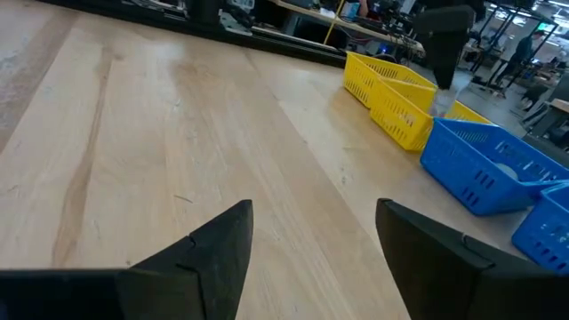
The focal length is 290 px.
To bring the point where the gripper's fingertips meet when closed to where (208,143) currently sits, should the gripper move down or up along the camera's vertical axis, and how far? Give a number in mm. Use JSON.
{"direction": "up", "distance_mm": 34}

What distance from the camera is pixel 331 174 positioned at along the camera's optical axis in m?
0.278

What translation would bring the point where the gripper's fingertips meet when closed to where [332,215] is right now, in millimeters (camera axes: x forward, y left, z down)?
(121, -27, 25)

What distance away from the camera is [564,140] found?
2.196 metres

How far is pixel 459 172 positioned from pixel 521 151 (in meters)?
0.137

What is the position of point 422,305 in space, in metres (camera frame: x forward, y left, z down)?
(0.076, -0.037, 0.038)

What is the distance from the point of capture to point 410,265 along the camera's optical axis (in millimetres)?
81

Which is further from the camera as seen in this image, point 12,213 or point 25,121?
point 25,121

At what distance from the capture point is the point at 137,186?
0.624 feet

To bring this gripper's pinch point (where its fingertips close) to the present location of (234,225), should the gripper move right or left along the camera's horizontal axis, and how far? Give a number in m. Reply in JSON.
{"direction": "left", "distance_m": 0.025}

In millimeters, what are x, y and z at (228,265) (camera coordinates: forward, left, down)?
(75, 15, 27)

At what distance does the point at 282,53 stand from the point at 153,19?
232 mm

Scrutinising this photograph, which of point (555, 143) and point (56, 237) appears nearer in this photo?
point (56, 237)

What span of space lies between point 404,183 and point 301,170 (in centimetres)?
12.3

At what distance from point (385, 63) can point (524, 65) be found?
3.713m

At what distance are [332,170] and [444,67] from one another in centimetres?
21.9

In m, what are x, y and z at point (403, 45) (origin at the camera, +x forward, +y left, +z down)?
(2.553, -1.054, -1.040)

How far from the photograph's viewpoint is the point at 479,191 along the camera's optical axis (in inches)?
11.46

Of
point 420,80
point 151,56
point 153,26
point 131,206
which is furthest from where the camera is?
point 420,80

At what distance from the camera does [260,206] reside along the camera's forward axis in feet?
0.695

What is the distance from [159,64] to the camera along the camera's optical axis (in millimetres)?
351

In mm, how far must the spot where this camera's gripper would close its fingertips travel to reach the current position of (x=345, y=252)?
109

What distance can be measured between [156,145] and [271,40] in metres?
0.390

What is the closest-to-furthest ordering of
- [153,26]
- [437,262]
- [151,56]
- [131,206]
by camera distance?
[437,262] < [131,206] < [151,56] < [153,26]

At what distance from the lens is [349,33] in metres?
2.337

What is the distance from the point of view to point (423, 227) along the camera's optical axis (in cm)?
7.8

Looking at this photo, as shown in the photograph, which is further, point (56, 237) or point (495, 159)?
point (495, 159)
